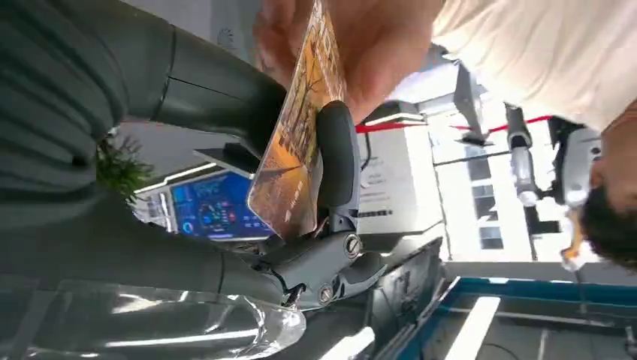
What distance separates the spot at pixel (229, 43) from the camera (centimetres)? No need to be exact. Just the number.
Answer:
119
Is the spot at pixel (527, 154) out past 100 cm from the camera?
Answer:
yes
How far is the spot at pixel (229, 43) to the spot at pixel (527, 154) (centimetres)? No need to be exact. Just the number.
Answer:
147
